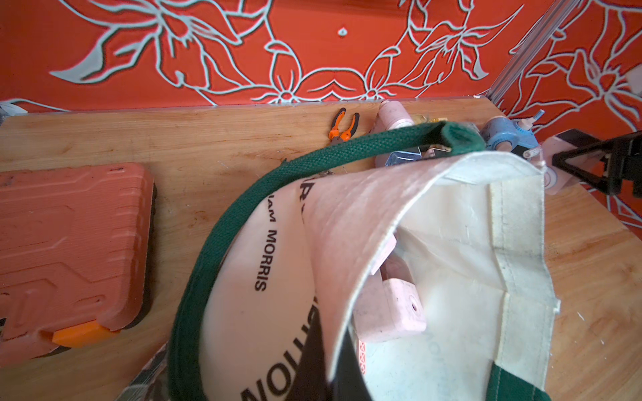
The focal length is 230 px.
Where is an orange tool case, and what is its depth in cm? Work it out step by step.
Pixel: (74, 215)
Edge pixels: (77, 168), (77, 347)
Size in pixels = 347 - 168 = 179 px
True size: about 19.0 cm
Distance = focal length * true size / size in pixels = 230 * 19.0 / 179 = 24.4 cm
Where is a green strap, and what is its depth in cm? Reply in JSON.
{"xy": [317, 163], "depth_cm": 14.7}
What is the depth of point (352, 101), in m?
0.572
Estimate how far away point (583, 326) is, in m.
0.331
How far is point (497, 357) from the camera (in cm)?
21.2
